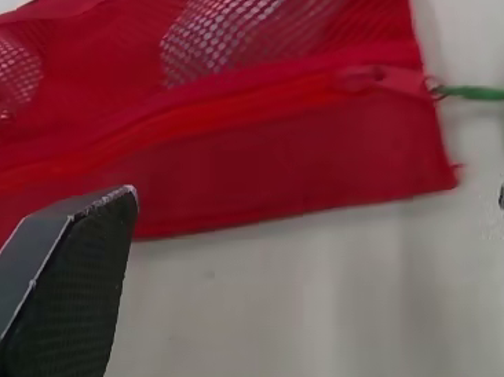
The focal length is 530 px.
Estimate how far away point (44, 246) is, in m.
0.07
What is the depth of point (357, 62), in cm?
16.2
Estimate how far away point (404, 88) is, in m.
0.16
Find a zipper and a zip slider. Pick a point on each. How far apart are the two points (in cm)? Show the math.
Zipper: at (263, 103), depth ≈ 16.8 cm
Zip slider: at (361, 77), depth ≈ 15.8 cm
Difference in the image plane ≈ 3.0 cm
Depth difference = 16.8 - 15.8 = 1.0 cm
Distance = √(difference in the image plane² + depth difference²) = √(3.0² + 1.0²) = 3.2 cm
